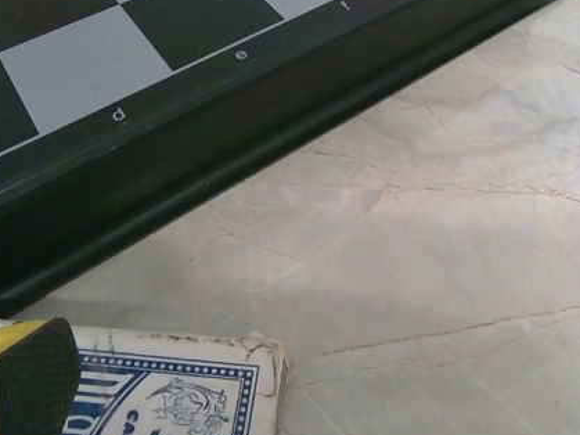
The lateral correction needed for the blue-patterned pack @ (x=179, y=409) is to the left.
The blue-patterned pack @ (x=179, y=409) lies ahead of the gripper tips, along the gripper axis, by 17mm.
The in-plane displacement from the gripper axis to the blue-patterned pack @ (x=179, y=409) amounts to 37mm left and 36mm down.
